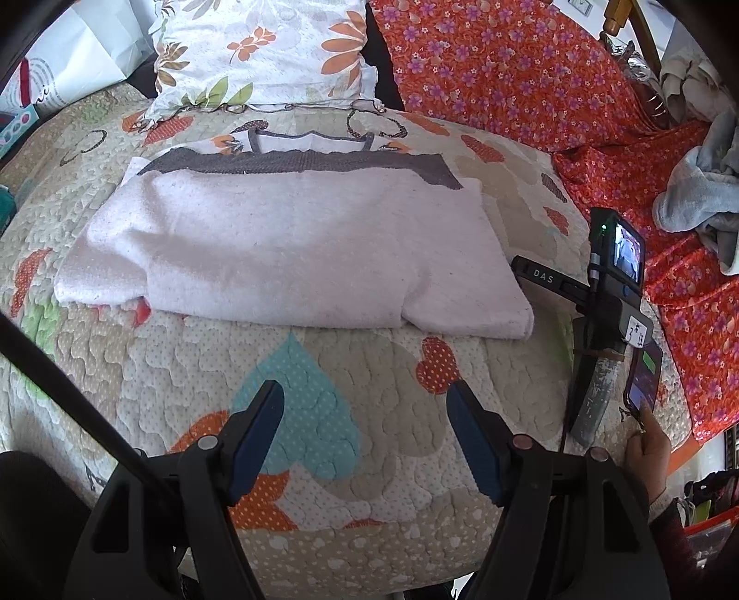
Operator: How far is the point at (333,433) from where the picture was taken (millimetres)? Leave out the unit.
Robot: 171
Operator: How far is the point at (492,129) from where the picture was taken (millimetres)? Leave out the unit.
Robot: 521
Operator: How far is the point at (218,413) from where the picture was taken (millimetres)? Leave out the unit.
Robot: 160
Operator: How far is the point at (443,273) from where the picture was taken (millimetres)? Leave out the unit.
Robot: 224
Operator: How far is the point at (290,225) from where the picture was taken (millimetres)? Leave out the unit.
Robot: 215
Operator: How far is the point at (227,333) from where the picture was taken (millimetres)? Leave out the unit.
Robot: 190
